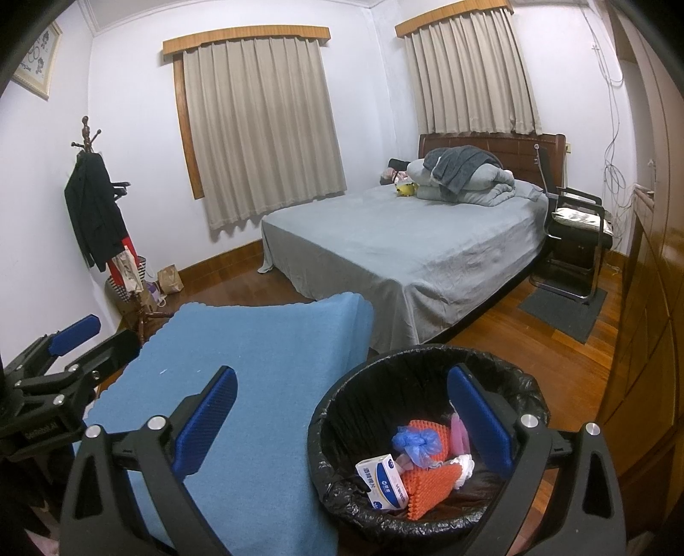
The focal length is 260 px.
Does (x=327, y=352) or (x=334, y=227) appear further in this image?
(x=334, y=227)

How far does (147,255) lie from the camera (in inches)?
81.47

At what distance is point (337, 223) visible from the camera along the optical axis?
153.6 centimetres

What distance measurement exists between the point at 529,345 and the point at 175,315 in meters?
1.50

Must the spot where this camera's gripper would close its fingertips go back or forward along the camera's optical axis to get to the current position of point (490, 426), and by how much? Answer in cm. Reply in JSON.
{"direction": "back", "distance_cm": 5.2}

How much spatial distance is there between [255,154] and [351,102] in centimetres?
138.9

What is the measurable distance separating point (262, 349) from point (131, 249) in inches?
66.87

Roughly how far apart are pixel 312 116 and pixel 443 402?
291.7cm

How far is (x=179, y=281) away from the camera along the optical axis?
7.417 ft

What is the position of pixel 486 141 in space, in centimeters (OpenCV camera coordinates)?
(143.5, -149.6, 202.8)

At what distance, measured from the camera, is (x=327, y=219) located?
163.4 cm

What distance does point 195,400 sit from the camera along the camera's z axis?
9.0 centimetres

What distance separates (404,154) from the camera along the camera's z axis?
3.11 meters

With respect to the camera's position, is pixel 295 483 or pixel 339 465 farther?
pixel 339 465

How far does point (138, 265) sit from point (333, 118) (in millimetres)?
2542

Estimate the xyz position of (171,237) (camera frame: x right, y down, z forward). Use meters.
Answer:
(-1.698, -0.535, 2.172)

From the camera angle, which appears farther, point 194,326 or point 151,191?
point 151,191

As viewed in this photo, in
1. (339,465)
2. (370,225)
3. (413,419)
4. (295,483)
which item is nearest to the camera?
(295,483)

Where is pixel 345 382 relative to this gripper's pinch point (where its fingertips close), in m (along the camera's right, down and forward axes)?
(0.003, 0.115, 0.290)

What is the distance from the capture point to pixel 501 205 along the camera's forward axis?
4.771 feet

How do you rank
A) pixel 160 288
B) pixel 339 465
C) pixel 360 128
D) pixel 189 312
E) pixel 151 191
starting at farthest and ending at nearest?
pixel 360 128, pixel 160 288, pixel 151 191, pixel 189 312, pixel 339 465

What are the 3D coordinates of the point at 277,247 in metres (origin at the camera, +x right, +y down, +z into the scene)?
(-0.510, -0.345, 2.003)

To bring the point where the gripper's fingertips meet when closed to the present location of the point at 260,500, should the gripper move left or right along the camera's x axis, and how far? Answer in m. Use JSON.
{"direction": "left", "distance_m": 0.112}

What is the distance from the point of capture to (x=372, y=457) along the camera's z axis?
39.8 cm

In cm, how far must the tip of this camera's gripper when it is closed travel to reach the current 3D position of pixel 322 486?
23.9

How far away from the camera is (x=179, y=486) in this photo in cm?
4.8

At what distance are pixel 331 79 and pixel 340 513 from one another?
3.47 m
